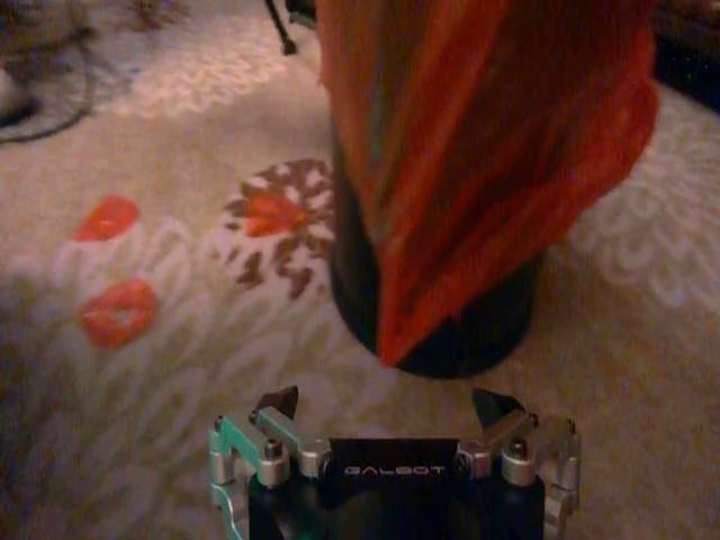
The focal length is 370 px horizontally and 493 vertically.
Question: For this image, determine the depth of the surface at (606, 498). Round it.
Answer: about 0.32 m

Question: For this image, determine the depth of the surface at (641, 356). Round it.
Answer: about 0.41 m

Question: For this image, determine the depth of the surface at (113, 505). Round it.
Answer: about 0.31 m

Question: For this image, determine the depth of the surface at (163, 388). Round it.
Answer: about 0.38 m

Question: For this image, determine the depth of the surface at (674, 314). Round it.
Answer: about 0.44 m

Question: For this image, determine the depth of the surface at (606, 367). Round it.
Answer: about 0.40 m

